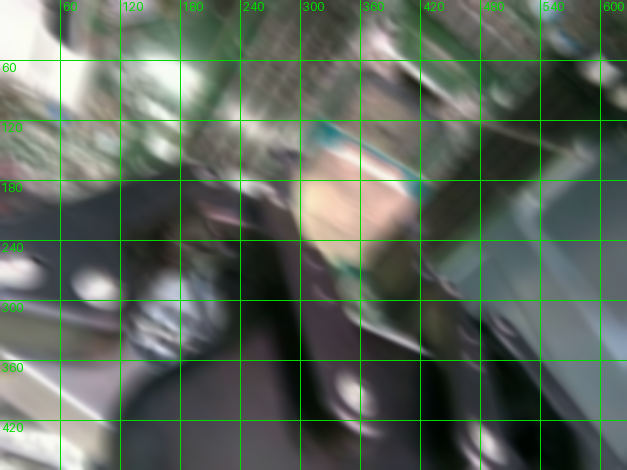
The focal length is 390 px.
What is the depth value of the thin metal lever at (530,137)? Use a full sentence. The camera's distance to the thin metal lever at (530,137) comes out to 15.3 cm.
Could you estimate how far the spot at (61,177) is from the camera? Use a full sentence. From the lens, the spot at (61,177) is about 23.0 cm away.
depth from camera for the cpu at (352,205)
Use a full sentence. The cpu at (352,205) appears at a camera distance of 14.5 cm.
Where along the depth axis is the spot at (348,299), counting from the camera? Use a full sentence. Looking through the camera, the spot at (348,299) is about 27.2 cm away.
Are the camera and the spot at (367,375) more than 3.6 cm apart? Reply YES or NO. YES
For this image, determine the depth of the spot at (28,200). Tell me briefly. The spot at (28,200) sits 23.3 cm from the camera.
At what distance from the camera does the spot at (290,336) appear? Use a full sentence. Seen from the camera, the spot at (290,336) lies at a depth of 7.2 cm.
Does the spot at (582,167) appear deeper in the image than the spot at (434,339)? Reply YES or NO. YES
